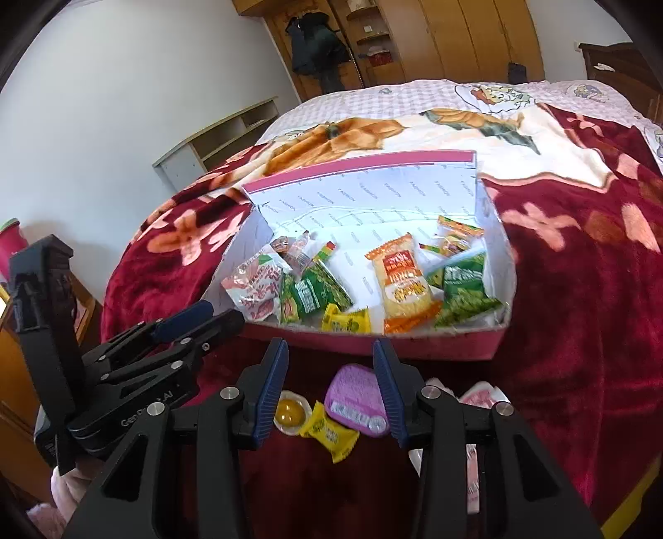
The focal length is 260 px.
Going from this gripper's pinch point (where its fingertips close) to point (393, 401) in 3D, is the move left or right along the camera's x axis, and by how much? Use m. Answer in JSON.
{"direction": "right", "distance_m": 0.019}

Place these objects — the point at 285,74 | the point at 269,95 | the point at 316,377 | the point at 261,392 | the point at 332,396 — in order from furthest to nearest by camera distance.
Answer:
the point at 285,74 > the point at 269,95 > the point at 316,377 > the point at 332,396 > the point at 261,392

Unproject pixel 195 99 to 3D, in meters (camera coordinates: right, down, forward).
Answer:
(-1.067, -1.401, 1.414)

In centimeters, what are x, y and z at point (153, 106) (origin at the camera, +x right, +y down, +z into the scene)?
(-121.3, -116.9, 111.3)

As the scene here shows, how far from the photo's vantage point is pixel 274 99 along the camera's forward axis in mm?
1771

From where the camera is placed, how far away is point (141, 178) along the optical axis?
1.169 m

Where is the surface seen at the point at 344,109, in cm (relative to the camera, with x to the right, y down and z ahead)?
(4.4, -60.0, 76.4)

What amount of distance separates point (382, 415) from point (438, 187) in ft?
0.702

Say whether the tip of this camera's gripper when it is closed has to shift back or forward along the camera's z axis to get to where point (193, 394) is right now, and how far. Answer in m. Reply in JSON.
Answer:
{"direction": "back", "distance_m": 0.024}

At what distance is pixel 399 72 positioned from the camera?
1.975 meters

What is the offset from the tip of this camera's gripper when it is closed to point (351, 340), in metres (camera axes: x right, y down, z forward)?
(0.012, 0.006, 0.042)

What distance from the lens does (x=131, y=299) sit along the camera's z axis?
1.080 feet

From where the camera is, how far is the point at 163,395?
9.3 centimetres

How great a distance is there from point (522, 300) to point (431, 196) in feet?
0.457

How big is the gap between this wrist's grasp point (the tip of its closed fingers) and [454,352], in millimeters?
89

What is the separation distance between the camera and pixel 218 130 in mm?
1352

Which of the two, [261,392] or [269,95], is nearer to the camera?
[261,392]

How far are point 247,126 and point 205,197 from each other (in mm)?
1562

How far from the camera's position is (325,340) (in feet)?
0.602

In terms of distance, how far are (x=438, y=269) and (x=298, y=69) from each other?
3.450 m

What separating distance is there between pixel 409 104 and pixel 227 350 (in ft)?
2.696

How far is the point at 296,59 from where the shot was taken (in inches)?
89.30

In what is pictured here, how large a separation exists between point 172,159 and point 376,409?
5.418ft

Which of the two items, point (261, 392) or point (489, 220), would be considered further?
point (489, 220)

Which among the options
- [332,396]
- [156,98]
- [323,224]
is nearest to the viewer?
[332,396]

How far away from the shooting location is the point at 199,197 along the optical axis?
496 mm

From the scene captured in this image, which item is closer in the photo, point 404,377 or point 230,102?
point 404,377
